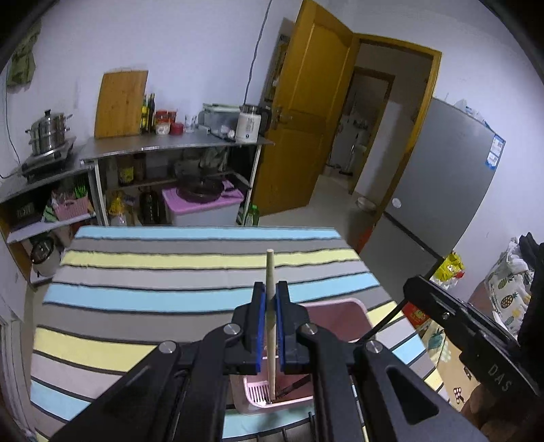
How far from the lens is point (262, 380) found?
242mm

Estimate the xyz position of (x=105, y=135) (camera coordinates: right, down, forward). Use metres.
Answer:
(-1.024, -0.614, 0.898)

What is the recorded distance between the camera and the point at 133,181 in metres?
1.153

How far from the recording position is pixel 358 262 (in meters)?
0.524

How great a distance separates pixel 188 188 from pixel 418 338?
136.5cm

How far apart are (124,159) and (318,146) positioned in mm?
1607

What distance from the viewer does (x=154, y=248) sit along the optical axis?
15.99 inches

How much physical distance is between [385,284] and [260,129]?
1.276 metres

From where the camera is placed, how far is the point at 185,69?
996 mm

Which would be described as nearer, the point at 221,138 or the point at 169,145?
the point at 169,145

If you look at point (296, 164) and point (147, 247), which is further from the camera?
point (296, 164)

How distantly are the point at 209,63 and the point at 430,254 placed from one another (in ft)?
6.120

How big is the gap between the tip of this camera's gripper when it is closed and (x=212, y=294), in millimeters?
249

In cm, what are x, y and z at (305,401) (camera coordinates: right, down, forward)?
(3.6, 16.5, 15.5)

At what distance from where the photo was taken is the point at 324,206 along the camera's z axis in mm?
2402

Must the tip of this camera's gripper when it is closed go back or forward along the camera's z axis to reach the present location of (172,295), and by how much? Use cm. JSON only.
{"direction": "forward", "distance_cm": 19.1}

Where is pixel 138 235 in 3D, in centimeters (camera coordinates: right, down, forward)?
(-30.7, 0.5, 42.6)

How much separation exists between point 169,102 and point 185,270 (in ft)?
4.240

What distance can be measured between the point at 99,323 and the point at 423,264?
1361 mm

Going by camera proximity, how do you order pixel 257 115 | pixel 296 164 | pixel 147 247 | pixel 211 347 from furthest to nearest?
pixel 296 164 → pixel 257 115 → pixel 147 247 → pixel 211 347

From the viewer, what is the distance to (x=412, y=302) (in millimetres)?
110

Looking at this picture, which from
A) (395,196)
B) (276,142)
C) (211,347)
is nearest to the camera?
(211,347)

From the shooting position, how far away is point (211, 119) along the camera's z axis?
1.237 metres

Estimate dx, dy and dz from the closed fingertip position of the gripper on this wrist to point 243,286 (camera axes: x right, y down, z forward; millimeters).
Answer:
(-46, 64, 249)

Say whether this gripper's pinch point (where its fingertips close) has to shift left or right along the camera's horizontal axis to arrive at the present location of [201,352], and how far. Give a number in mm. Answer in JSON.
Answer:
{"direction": "left", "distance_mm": 25}

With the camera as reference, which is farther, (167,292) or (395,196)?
(395,196)

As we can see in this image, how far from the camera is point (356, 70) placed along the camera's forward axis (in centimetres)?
228.1
